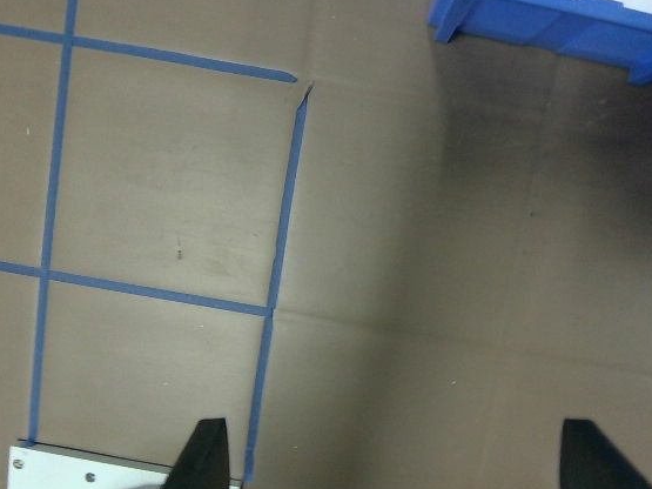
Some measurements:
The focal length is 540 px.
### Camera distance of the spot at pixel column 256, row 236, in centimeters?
56.1 cm.

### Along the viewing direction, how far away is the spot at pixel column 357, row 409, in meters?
0.573 m.

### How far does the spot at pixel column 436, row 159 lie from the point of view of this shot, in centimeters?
54.1 cm.

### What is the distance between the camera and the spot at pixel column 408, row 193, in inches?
21.5 in.

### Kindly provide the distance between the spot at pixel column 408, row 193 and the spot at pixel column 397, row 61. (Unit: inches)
5.1 in.

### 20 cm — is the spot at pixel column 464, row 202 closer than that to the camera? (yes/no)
No.

